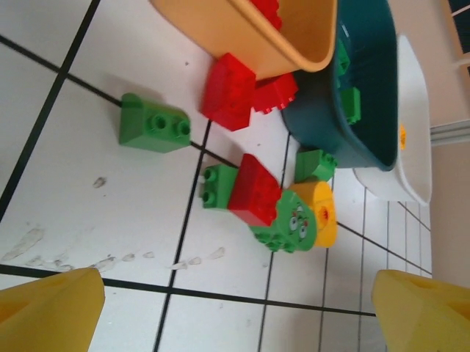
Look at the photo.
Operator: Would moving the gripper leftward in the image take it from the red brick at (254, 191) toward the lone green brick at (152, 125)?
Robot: yes
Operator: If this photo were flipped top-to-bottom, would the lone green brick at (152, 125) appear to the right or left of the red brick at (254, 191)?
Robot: left
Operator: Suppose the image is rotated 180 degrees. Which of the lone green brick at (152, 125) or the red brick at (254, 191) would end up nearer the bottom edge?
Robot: the lone green brick
